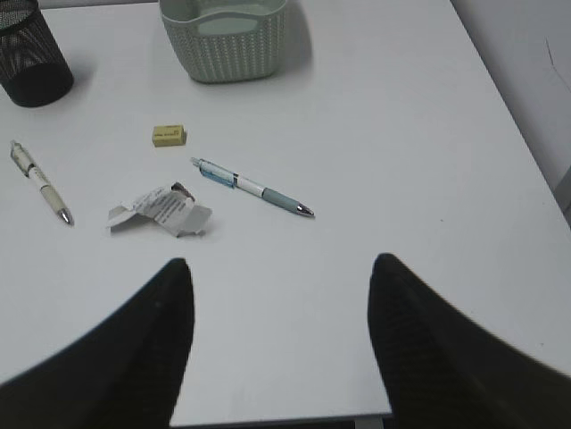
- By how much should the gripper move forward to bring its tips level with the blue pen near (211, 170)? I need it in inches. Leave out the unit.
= 12.9
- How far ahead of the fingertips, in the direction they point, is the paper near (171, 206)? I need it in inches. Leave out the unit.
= 10.2
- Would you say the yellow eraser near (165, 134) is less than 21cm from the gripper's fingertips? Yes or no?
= no
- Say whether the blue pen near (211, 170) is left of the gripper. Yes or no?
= yes
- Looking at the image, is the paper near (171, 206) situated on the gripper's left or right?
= left
